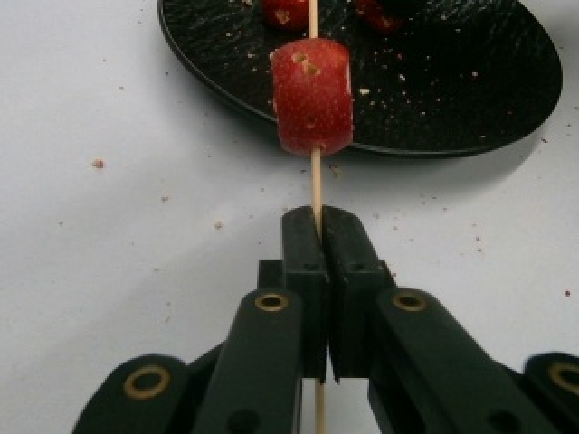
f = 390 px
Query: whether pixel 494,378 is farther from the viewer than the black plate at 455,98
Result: No
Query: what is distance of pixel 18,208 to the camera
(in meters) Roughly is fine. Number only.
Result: 0.14
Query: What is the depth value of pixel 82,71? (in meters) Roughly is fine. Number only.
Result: 0.18
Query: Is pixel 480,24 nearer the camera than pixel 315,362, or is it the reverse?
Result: pixel 315,362
